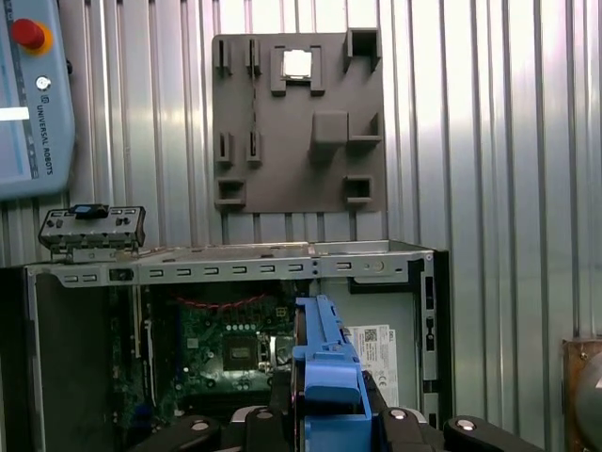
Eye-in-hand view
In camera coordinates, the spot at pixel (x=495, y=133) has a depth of 18.1 in.
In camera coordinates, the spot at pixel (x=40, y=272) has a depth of 11.7 in.
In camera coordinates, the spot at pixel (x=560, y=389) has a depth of 18.4 in.
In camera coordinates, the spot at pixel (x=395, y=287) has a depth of 12.0 in.
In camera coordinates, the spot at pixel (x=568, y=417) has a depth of 18.3 in.
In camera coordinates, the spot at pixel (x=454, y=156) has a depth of 18.1 in.
